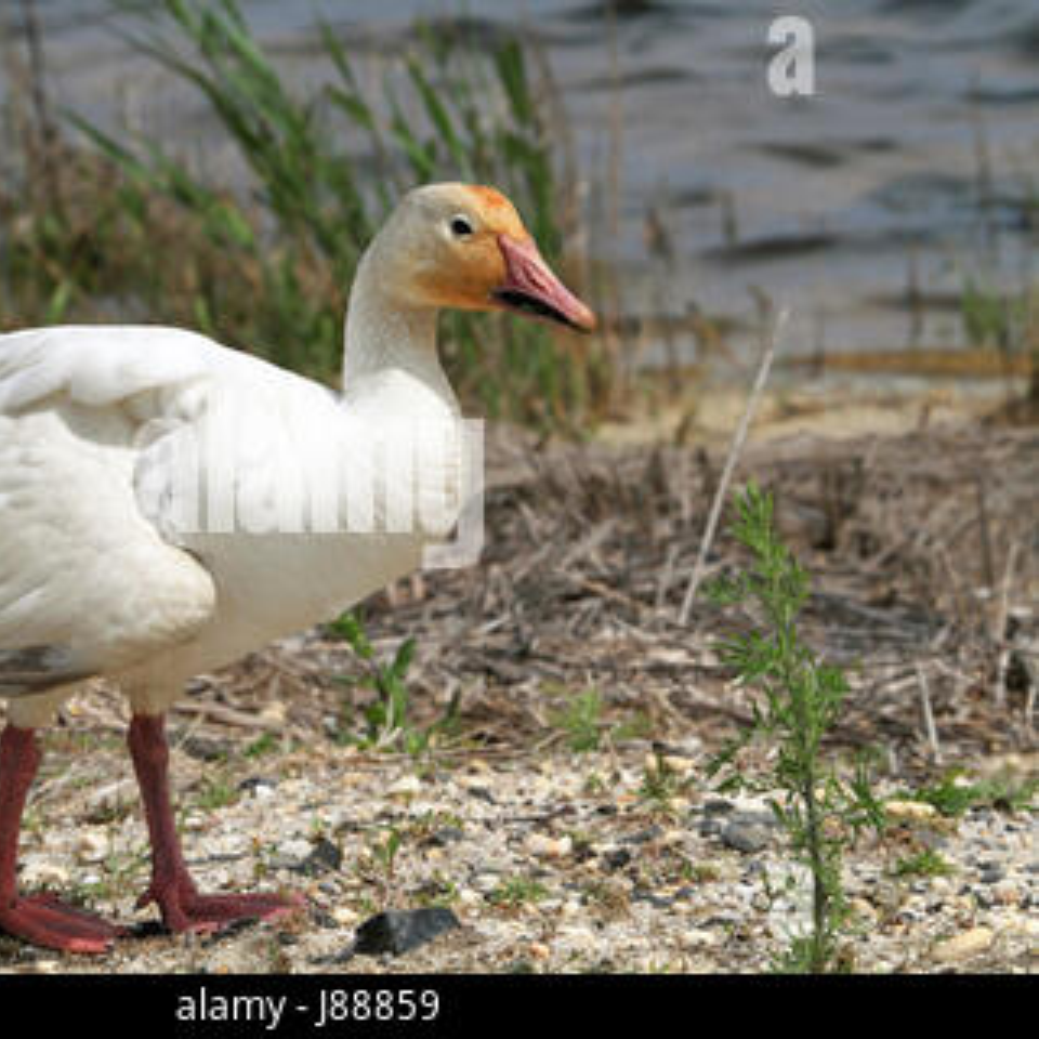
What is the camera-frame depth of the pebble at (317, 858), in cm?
488.3
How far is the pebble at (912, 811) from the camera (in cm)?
497.7
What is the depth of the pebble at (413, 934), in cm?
429.7
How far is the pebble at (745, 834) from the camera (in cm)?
481.6
